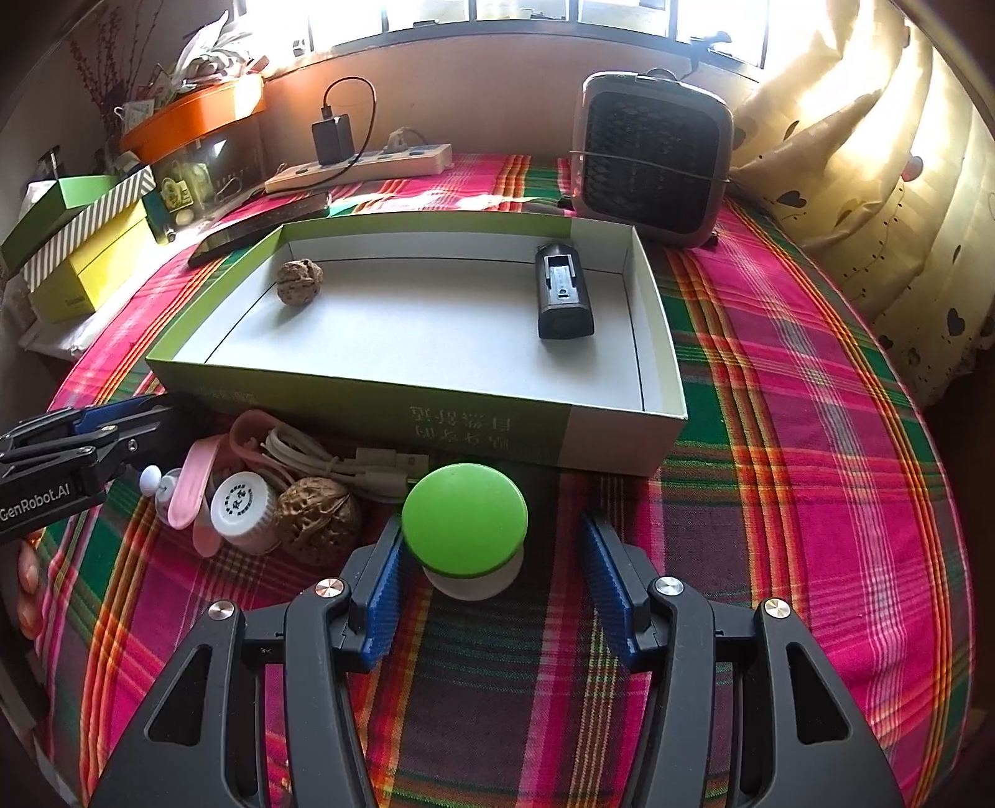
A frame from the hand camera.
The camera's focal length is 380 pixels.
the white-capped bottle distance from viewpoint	10.9 centimetres.
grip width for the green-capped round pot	3.2 centimetres.
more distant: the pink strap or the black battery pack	The black battery pack.
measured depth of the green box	12.4 centimetres.
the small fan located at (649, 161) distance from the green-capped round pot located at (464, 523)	25.9 centimetres.
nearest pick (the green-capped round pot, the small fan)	The green-capped round pot.
